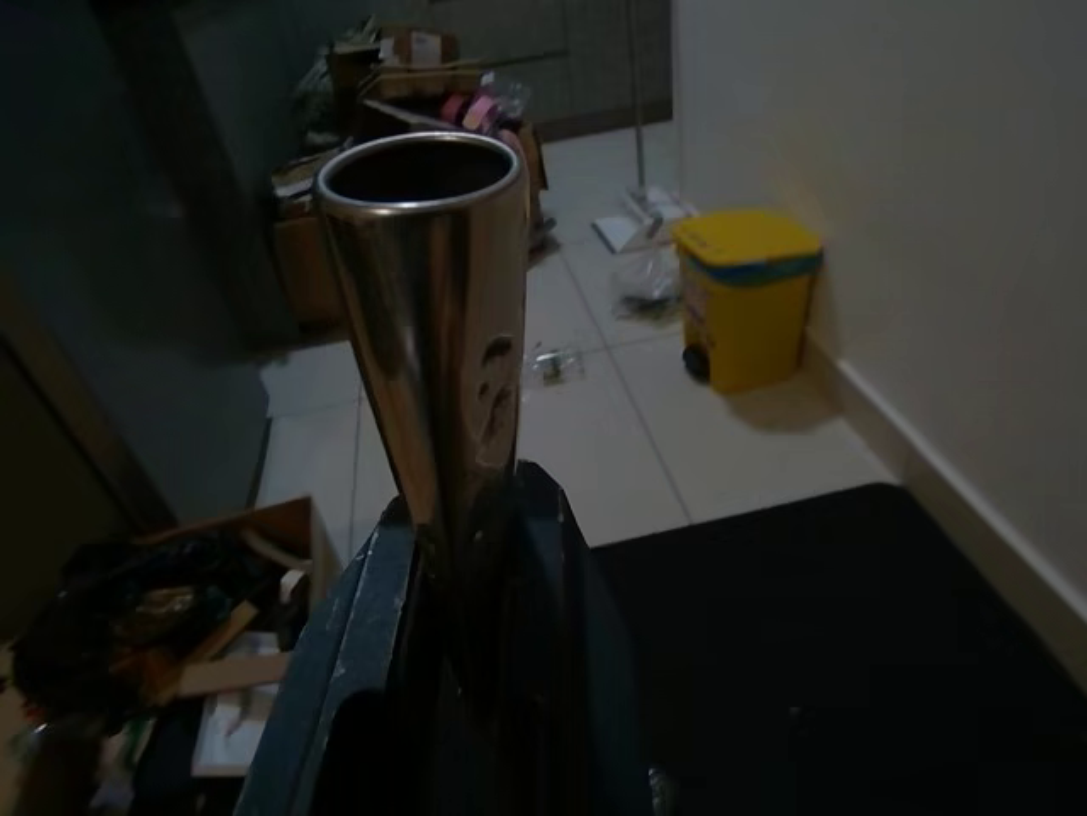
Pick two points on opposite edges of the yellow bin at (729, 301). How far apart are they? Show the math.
Physical size ≈ 21.7 cm
Edge pixels: (685, 306), (808, 294)
Size in pixels = sqrt((808 - 685)^2 + (306 - 294)^2) = 124 px
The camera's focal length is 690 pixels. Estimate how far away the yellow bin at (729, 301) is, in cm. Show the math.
Depth = focal length * physical size / size in pixels = 690 * 21.7 / 124 = 120.8 cm
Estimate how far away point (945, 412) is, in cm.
94.2
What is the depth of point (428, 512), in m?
0.069
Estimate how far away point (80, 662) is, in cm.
72.8
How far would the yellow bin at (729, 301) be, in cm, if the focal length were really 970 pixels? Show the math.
Depth = focal length * physical size / size in pixels = 970 * 21.7 / 124 = 169.8 cm
